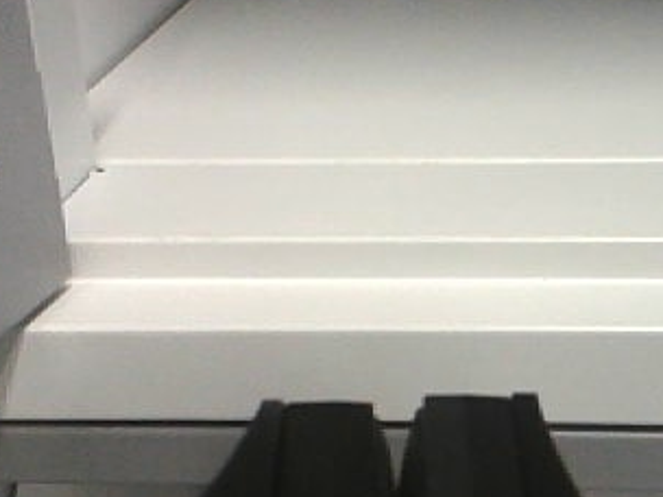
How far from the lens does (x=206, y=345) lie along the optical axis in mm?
245

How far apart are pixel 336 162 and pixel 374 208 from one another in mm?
38

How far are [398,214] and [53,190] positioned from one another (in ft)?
0.280

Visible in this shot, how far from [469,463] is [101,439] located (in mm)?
171

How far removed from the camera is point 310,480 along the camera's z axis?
103 millimetres

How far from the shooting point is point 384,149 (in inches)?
12.79

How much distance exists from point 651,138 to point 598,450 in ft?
0.377

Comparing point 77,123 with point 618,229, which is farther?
point 77,123

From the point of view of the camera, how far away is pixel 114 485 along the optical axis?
0.899 feet

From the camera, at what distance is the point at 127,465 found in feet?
0.857

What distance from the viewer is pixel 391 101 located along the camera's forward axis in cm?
37.1

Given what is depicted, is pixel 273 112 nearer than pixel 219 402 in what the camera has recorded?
No

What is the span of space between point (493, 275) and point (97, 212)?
10.7cm

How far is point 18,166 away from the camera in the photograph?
238 mm

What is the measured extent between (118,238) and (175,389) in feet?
0.145

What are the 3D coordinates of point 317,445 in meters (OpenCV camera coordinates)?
(-0.001, 0.020, 0.109)

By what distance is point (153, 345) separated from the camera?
9.70 inches

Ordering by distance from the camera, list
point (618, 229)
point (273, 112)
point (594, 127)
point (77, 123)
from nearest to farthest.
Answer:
1. point (618, 229)
2. point (77, 123)
3. point (594, 127)
4. point (273, 112)

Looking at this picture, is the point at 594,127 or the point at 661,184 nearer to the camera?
the point at 661,184

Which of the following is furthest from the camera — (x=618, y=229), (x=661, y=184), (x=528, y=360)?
(x=661, y=184)

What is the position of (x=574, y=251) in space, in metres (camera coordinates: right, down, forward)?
(0.058, 0.001, 0.254)

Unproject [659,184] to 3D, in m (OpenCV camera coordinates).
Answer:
(0.089, -0.017, 0.285)

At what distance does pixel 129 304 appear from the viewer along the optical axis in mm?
256
